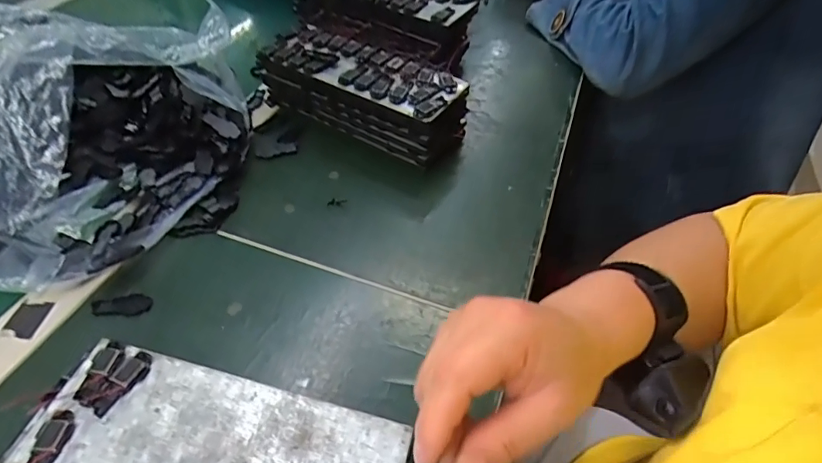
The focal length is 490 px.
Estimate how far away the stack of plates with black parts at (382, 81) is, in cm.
48.6
